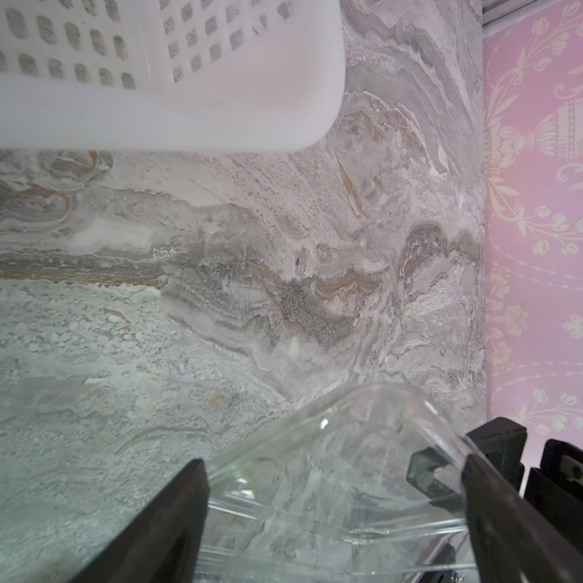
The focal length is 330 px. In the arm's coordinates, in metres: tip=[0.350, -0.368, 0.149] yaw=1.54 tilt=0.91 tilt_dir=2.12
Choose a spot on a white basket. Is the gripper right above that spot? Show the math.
White basket: pixel (205, 51)
Where the gripper would land: (164, 378)
Offset right in the image ~ 0.007 m
Offset up in the image ~ 0.158 m
Image right, in the arm's axes = (cos(yaw), sin(yaw)) = (cos(1.54), sin(1.54)) = (0.031, 1.000)
Image up, in the arm's axes = (-sin(yaw), cos(yaw)) = (-1.000, 0.031)
Move = offset right * image right + offset up * image up = 0.007 * (0.031, 1.000) + 0.158 * (-1.000, 0.031) = (-0.158, 0.012) m
Goal = tip + move = (0.350, -0.368) + (-0.158, 0.012) = (0.192, -0.356) m
Length of the move = sqrt((-0.158)**2 + 0.012**2) = 0.158 m
Lined up (within 0.02 m)? 0.158 >= 0.02, so no
